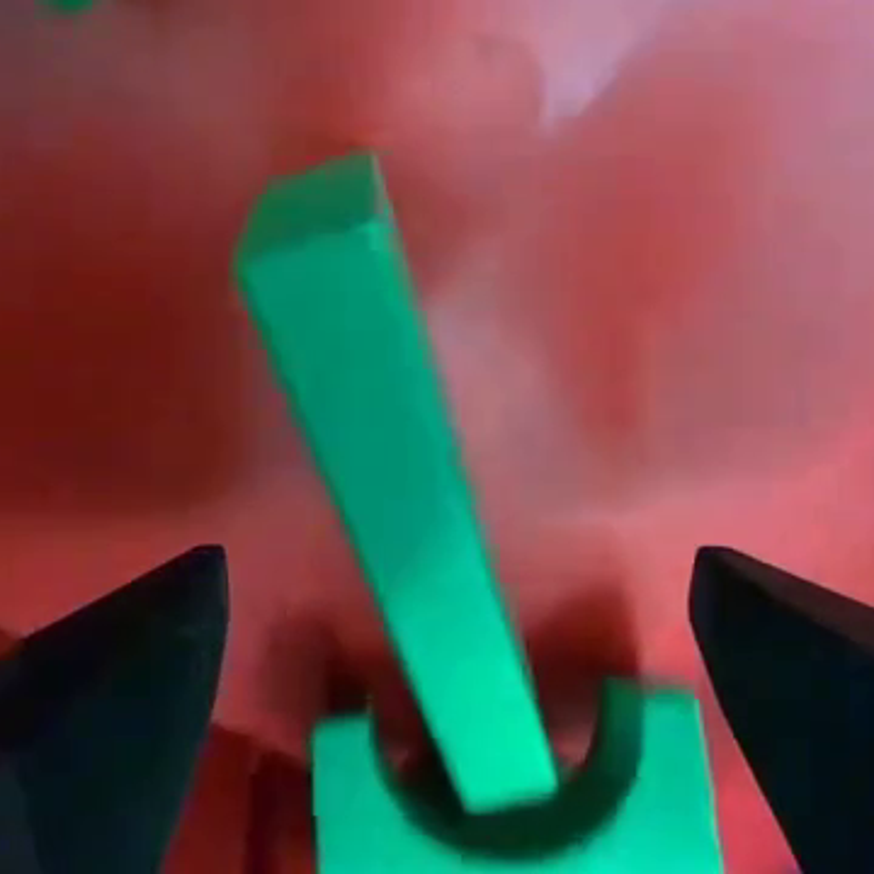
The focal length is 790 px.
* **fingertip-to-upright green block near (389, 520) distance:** 22 millimetres
